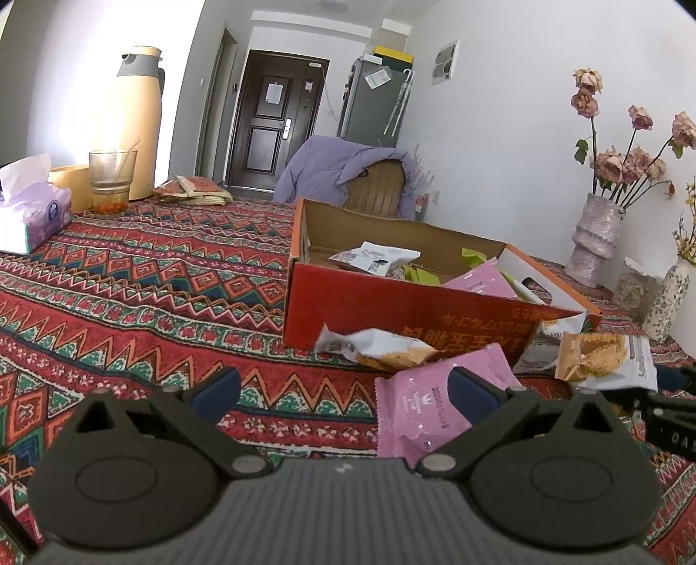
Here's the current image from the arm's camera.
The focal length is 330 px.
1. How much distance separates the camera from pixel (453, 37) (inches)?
69.8 inches
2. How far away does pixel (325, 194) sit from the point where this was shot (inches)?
47.9 inches
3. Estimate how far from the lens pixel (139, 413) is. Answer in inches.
2.9 inches
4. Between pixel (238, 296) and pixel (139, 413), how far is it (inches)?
9.0 inches
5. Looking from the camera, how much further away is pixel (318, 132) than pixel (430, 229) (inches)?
153.3 inches
